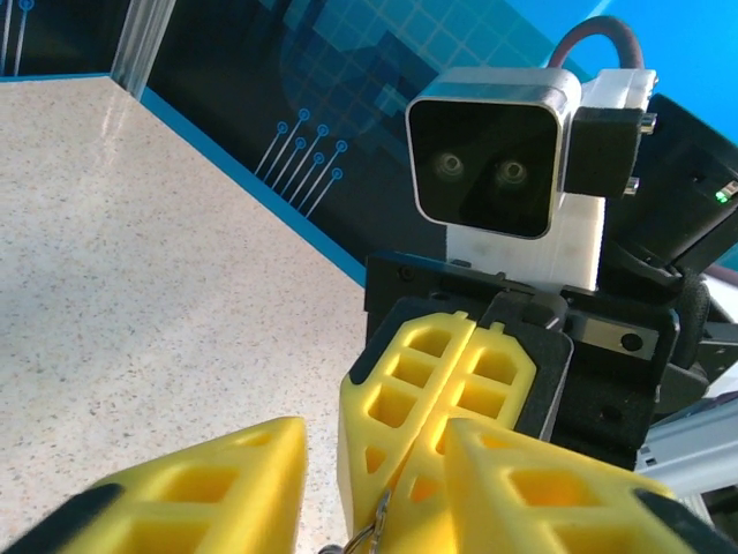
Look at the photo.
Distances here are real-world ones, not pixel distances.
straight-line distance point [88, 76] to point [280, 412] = 57.0 centimeters.
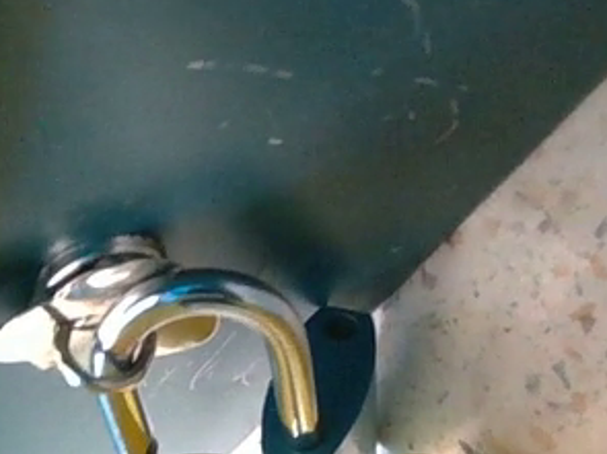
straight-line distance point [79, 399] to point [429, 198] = 4.7 centimeters.
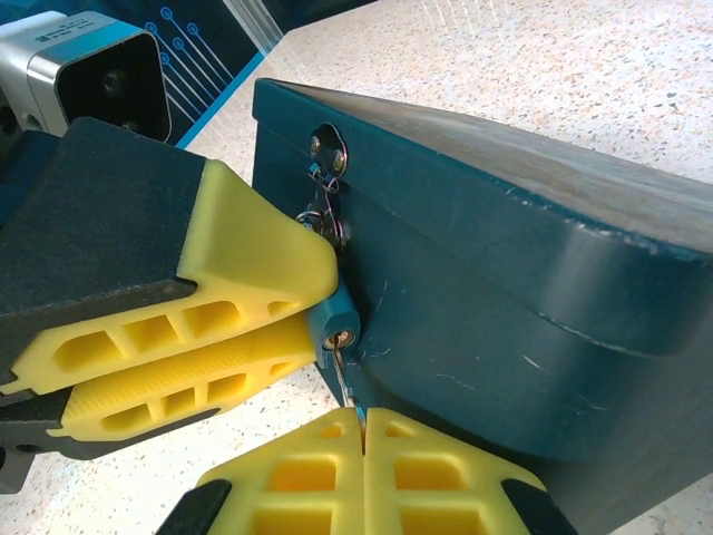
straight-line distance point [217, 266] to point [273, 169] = 8.6 centimeters.
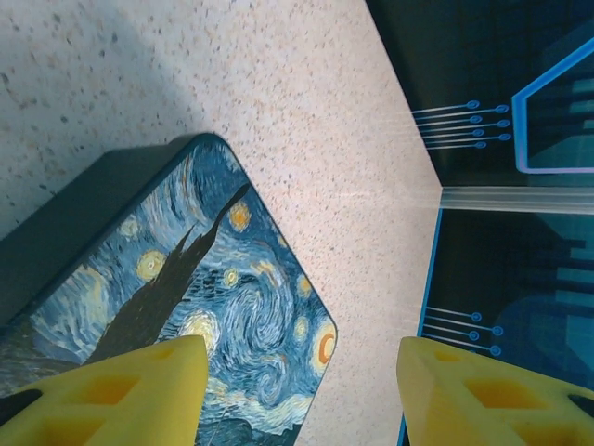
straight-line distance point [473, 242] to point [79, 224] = 79.4 centimeters.
